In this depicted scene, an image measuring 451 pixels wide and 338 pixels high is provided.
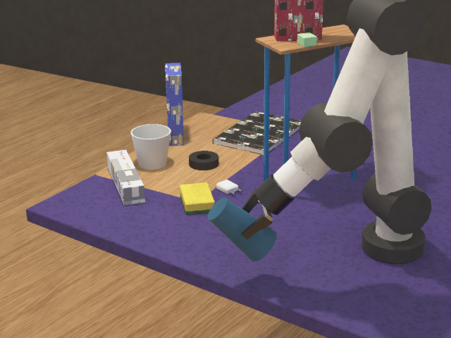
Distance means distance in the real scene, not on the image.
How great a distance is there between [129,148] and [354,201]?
8.833 ft

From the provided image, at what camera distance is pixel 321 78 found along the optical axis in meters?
2.485

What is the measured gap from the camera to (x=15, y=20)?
17.845 feet

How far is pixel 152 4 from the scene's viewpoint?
190.55 inches

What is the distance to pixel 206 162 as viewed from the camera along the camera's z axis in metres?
1.912

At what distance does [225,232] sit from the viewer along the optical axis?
1.440 meters

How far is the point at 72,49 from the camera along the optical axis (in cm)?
527.7

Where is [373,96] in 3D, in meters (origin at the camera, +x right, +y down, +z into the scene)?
(0.239, -0.118, 1.386)

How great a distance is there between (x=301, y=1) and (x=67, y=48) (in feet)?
12.509

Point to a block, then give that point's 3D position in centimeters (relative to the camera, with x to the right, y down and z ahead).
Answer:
(306,39), at (15.8, -25.2, 166.7)

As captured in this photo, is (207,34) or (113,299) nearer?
(113,299)

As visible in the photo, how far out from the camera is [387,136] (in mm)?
1458

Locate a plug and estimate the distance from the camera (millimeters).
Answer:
[227, 187], 1804 millimeters

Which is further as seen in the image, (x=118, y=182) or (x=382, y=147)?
(x=118, y=182)

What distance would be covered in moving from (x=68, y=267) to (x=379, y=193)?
200.5 centimetres

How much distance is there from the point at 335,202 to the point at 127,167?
449 mm

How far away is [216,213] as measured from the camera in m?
1.432

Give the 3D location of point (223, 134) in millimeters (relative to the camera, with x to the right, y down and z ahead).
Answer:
(-6, -83, 2073)

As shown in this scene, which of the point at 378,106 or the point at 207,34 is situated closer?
the point at 378,106
